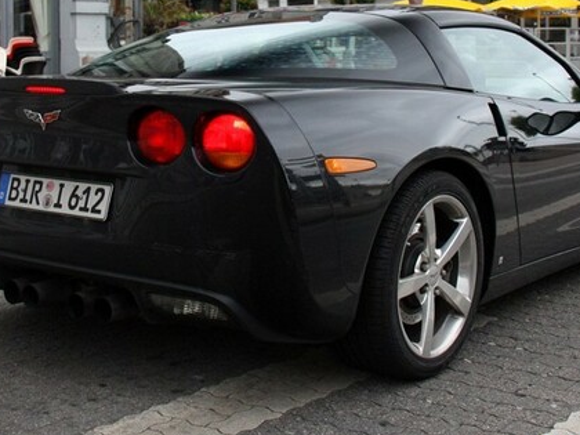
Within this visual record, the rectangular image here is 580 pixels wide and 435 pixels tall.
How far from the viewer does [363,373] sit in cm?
387

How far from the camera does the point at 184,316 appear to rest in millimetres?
3435

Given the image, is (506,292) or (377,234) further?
(506,292)

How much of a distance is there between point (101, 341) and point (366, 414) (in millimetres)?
1314

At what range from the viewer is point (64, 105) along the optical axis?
11.8 ft

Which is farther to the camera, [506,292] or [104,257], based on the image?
[506,292]

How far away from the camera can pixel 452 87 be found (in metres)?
4.20

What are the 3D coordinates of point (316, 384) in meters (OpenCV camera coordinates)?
(0.10, 0.59, 3.76)

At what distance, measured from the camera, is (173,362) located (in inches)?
159

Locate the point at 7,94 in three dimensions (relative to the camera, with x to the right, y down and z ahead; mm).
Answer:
(-1010, -440, 3795)

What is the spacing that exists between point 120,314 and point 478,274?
1381 millimetres

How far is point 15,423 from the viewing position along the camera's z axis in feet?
11.2

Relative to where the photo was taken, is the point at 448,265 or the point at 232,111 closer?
the point at 232,111

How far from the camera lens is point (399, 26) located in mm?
4250

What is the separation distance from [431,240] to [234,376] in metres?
0.87

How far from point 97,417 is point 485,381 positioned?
1370 mm

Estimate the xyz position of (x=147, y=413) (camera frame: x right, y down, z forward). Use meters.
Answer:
(-0.47, 0.64, 3.50)

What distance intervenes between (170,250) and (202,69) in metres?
0.93

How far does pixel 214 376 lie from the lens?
388 centimetres

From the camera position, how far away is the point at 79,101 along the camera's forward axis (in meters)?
3.56

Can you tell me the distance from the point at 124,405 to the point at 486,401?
1.22 m
